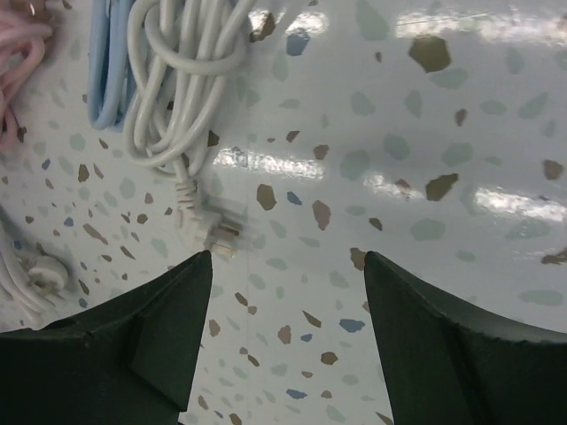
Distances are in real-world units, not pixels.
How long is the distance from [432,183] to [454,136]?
0.028m

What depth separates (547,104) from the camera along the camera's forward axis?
0.163m

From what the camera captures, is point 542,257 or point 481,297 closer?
point 542,257

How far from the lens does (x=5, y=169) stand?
342mm

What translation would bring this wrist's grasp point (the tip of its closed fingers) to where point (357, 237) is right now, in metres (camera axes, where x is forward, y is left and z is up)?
(0.078, -0.045, 0.005)

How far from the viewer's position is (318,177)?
0.221m

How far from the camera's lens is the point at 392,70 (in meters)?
0.181

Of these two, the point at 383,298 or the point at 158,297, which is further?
the point at 383,298

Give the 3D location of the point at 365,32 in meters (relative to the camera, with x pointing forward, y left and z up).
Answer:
(0.179, -0.039, 0.096)

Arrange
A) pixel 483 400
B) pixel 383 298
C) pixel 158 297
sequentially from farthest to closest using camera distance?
pixel 383 298 > pixel 158 297 > pixel 483 400

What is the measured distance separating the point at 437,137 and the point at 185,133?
143 mm

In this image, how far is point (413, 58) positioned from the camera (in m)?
0.176

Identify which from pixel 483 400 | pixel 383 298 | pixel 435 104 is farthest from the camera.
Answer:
pixel 435 104

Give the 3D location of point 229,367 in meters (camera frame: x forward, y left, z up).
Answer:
(0.331, 0.058, -0.143)

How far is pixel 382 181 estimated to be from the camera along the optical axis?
0.678 ft

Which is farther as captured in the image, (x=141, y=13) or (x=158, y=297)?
(x=141, y=13)

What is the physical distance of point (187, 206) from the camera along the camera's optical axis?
242mm

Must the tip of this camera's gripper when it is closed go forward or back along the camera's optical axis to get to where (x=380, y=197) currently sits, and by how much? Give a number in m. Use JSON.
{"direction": "forward", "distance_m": 0.062}

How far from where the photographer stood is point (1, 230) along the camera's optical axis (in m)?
0.365

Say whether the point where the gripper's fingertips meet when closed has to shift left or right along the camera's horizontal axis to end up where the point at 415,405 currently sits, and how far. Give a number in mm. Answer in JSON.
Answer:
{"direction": "right", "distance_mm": 34}

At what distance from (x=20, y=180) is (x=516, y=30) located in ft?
1.362

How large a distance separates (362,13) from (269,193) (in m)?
0.119

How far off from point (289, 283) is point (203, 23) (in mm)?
180

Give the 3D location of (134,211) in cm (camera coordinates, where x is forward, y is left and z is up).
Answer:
(29.6, 13.3, 0.6)

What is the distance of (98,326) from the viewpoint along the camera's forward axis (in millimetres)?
71

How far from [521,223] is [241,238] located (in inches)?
7.08

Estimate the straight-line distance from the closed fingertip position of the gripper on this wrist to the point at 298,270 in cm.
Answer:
10.8
